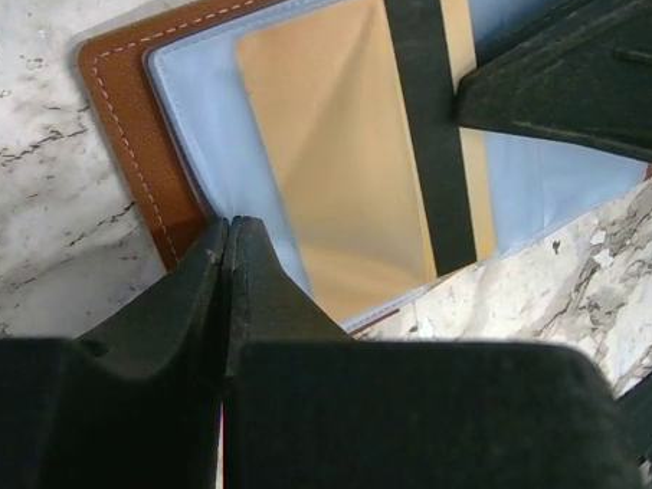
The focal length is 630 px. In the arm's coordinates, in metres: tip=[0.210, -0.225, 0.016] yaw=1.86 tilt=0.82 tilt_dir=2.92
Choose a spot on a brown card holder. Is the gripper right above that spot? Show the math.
Brown card holder: pixel (110, 58)
Where the gripper would land: (217, 221)
Offset right in the picture ≈ -0.026 m
Offset up in the picture ≈ 0.041 m
Picture right, in the arm's axes = (cos(yaw), sin(yaw)) = (cos(1.86), sin(1.86)) = (-0.285, 0.958)
Picture up, in the arm's axes = (-sin(yaw), cos(yaw)) = (-0.958, -0.285)
Move = offset right * picture right + offset up * picture up = -0.026 * (-0.285, 0.958) + 0.041 * (-0.958, -0.285) = (-0.032, -0.037) m
Target = tip + move = (0.210, -0.225) + (-0.032, -0.037) = (0.178, -0.262) m
Distance to move = sqrt((-0.032)^2 + (-0.037)^2) = 0.049 m
Lined up (within 0.02 m)? 0.049 >= 0.02, so no
